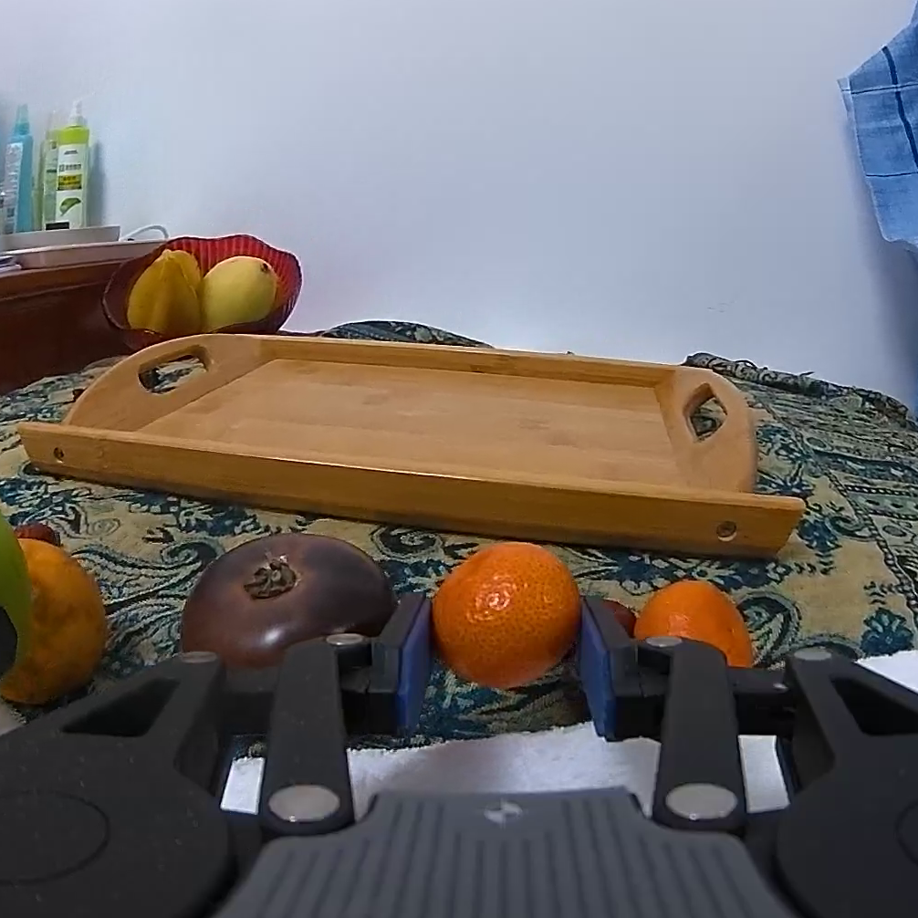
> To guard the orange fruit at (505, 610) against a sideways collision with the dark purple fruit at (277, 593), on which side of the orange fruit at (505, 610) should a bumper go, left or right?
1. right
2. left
2.
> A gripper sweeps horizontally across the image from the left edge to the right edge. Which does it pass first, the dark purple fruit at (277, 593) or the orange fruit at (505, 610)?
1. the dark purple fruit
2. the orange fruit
1.
